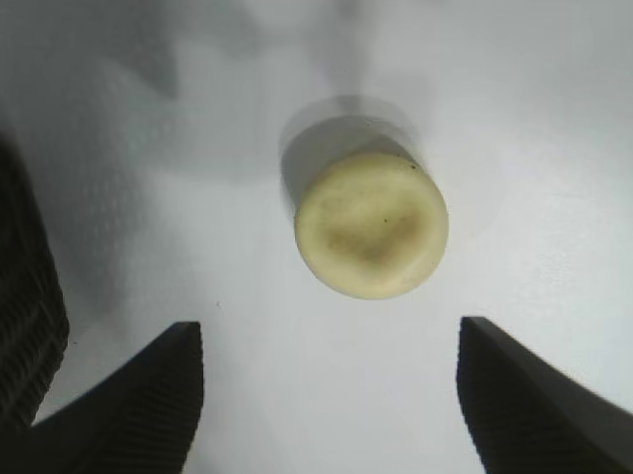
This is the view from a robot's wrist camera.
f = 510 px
- How far into the scene is pixel 453,379, counting from the camera? Use millimetres.
- 244 millimeters
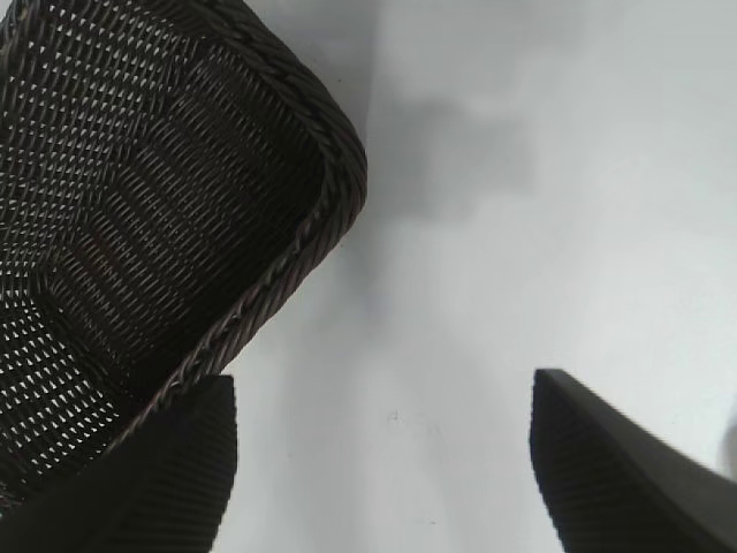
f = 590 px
- How far into the scene is pixel 434,354, counting from the camera? Use millimetres.
- 310 millimeters
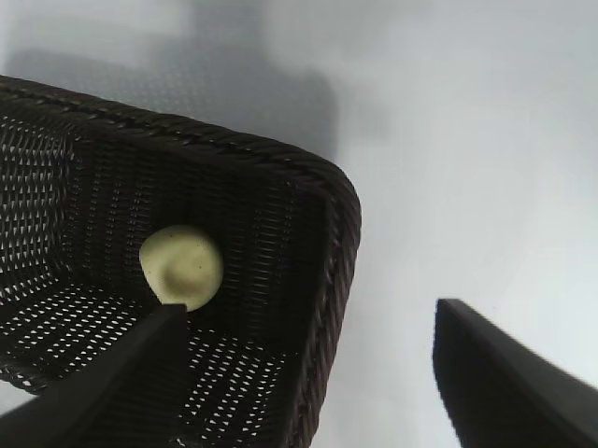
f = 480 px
- How far into the scene is pixel 386,338, counting from the camera? Use millimetres.
- 327 millimeters
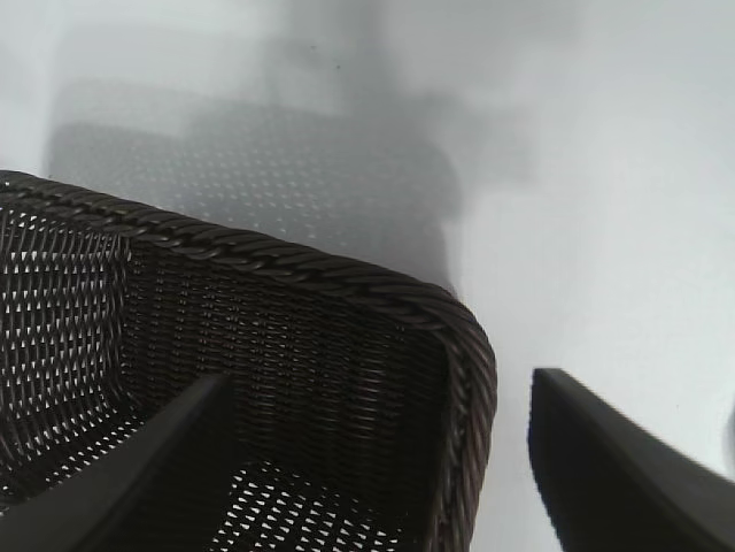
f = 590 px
- How far into the scene is pixel 401,119, counting from the camera? Use millimetres.
- 310 millimeters
